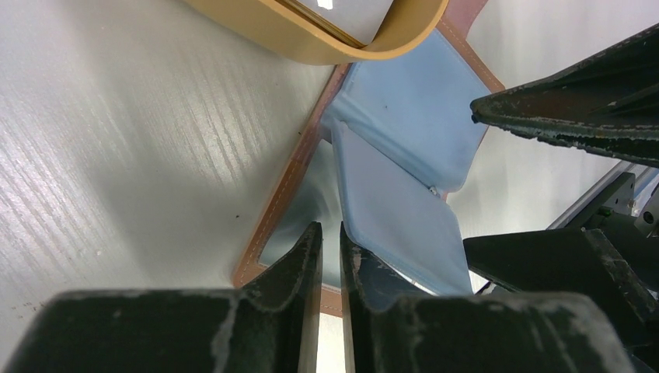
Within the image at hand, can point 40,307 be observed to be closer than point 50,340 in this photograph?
No

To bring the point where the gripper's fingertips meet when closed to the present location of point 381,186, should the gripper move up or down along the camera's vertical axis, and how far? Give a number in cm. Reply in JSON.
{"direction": "up", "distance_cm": 1.9}

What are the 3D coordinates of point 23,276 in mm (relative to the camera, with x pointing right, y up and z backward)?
(-95, -27, -101)

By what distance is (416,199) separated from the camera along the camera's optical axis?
0.160 meters

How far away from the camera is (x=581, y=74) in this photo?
11.6 centimetres

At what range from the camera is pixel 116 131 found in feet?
0.350

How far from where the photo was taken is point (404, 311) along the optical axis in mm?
32

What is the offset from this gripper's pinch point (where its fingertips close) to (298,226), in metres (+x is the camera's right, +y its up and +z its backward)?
(-0.015, 0.001, -0.002)

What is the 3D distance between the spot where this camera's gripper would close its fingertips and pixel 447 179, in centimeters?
7.7

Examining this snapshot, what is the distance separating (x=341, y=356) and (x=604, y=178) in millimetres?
340

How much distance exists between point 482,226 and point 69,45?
0.240 meters

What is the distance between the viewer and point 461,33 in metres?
0.185

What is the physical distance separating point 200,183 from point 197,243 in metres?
0.023

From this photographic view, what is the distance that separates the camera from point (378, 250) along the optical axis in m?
0.117

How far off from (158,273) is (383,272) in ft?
0.279

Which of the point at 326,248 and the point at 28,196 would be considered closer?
the point at 28,196

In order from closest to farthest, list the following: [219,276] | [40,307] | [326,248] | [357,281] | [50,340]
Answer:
[50,340] < [357,281] < [40,307] < [219,276] < [326,248]

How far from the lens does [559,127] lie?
0.103m

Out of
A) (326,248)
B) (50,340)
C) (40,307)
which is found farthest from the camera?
(326,248)

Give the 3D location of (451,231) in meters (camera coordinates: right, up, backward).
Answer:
(0.059, -0.022, -0.171)

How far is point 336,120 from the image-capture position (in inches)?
5.70

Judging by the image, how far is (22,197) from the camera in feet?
0.319

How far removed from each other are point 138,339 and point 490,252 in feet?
0.586

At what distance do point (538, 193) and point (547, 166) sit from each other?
2.3 centimetres

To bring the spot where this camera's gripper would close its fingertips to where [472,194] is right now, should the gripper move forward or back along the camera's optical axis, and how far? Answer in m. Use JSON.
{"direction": "forward", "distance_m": 0.072}

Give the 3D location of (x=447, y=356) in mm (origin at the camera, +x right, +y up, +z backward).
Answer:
(10, -15, -30)

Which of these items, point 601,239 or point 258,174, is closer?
point 258,174
